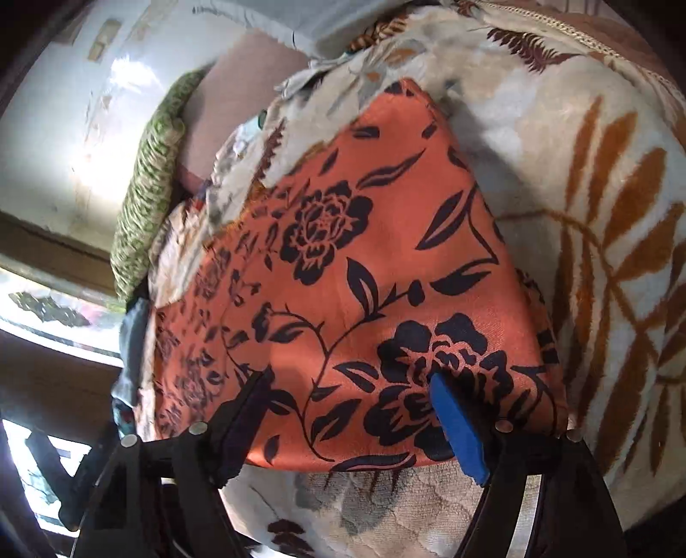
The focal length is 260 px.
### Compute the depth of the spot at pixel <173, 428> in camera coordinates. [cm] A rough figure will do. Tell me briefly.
27 centimeters.

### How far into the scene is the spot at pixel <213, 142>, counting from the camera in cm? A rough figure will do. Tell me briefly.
About 49 centimeters.

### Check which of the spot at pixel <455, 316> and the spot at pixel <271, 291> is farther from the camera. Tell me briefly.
The farther one is the spot at pixel <271, 291>.

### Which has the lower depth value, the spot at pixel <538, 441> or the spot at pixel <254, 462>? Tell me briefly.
It's the spot at pixel <538, 441>.

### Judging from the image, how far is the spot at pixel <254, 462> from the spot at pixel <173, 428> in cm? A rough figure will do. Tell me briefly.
It's about 22 centimeters.

